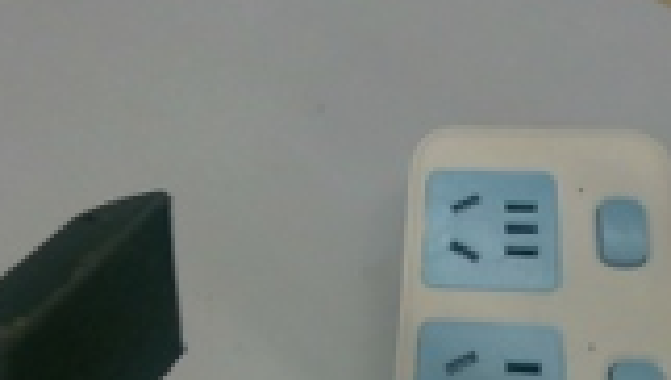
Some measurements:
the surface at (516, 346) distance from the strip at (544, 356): 0.3 inches.
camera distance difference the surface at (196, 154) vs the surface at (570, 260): 2.9 inches.
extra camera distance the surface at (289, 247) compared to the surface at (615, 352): 2.5 inches.
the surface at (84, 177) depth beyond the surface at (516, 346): 3.3 inches.
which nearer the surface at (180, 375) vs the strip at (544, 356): The strip at (544, 356).
